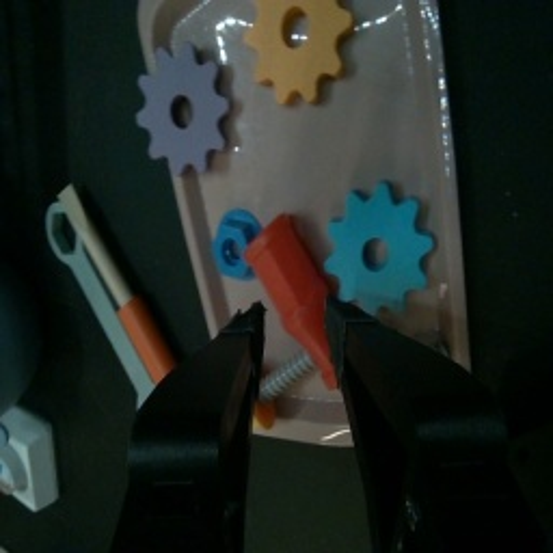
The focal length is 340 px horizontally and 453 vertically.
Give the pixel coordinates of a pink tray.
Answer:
[443, 152]

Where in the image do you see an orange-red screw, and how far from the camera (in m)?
(294, 292), 0.163 m

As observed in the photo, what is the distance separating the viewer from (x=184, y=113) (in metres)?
0.18

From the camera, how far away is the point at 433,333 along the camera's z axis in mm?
161

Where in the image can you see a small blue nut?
[232, 238]

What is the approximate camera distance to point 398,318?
165 mm

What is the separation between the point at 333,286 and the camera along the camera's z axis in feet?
0.57

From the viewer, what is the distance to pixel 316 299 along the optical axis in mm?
165
